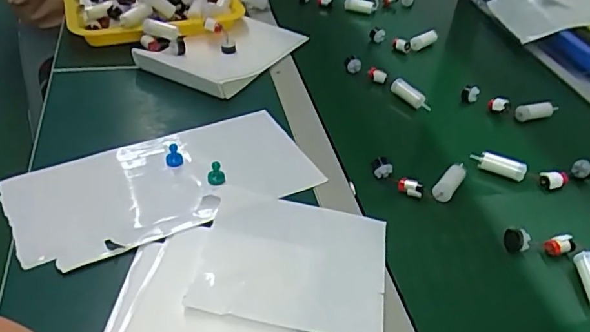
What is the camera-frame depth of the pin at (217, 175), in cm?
54.2
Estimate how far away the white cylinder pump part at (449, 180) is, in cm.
57.5
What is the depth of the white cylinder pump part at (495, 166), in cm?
60.2
